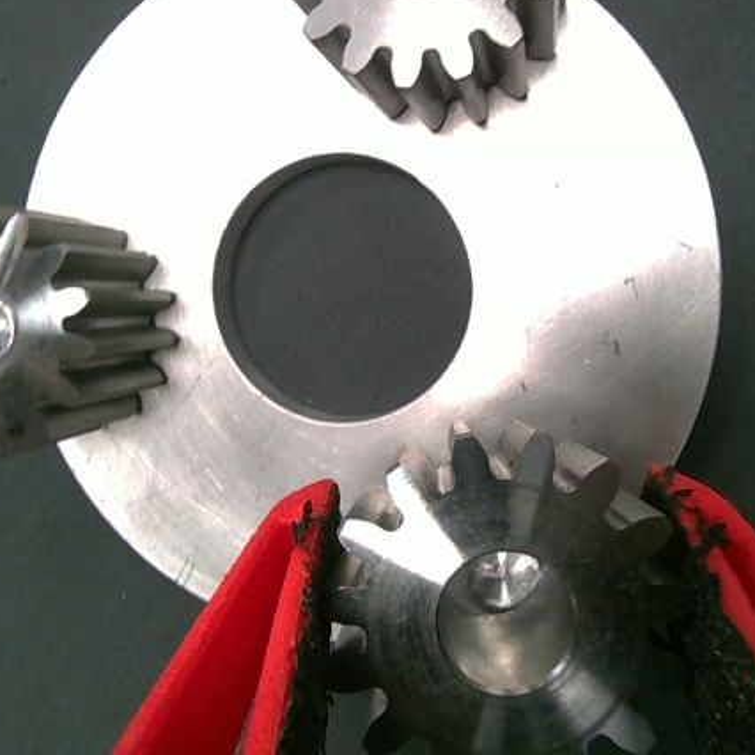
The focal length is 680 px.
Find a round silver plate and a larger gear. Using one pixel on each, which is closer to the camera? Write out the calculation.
Round silver plate: pixel (576, 201), depth ≈ 12.5 cm
Larger gear: pixel (428, 0), depth ≈ 10.1 cm
Depths: 10.1 < 12.5
Closer to the camera: larger gear
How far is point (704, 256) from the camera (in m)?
0.123
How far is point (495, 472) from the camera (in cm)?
8.4
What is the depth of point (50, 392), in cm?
11.3
